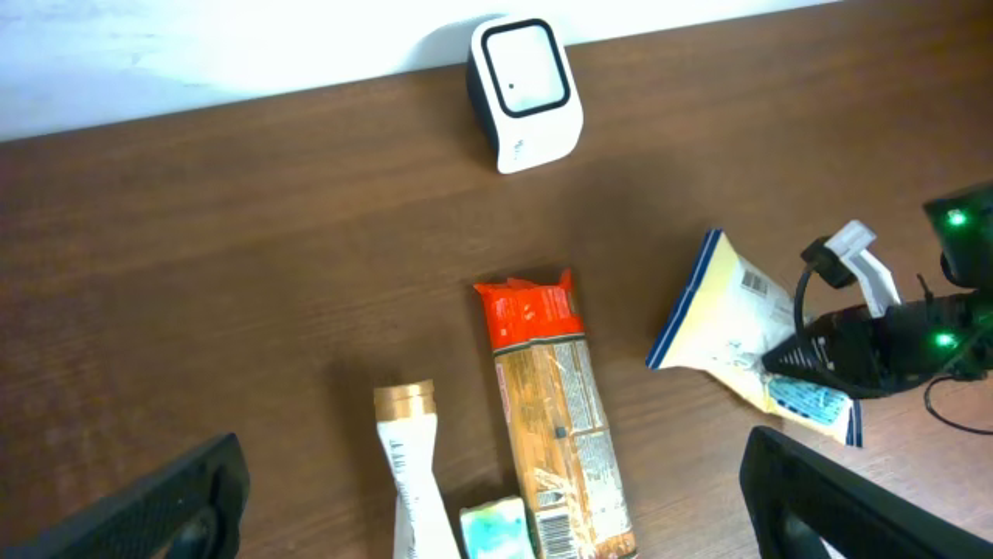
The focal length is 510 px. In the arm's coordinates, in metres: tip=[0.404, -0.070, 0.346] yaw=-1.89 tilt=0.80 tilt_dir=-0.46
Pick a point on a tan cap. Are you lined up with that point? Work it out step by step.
Tan cap: pixel (405, 401)
Going straight down, the gripper lands at: (437, 454)
Gap right in the picture ≈ -0.028 m
Gap up in the picture ≈ 0.038 m
Picture right, in the arm's axes = (cos(yaw), sin(yaw)) = (cos(-1.89), sin(-1.89)) = (-0.314, -0.949)
Picture up, in the arm's axes = (-sin(yaw), cos(yaw)) = (0.949, -0.314)
Move = gap right × picture right + gap up × picture up = -0.028 × (-0.314, -0.949) + 0.038 × (0.949, -0.314) = (0.045, 0.015) m
Goal = tip + move = (0.404, -0.070) + (0.045, 0.015) = (0.449, -0.055) m
Length of the move = √(0.045² + 0.015²) = 0.047 m
Lined up (within 0.02 m)? 0.047 ≥ 0.02, so no
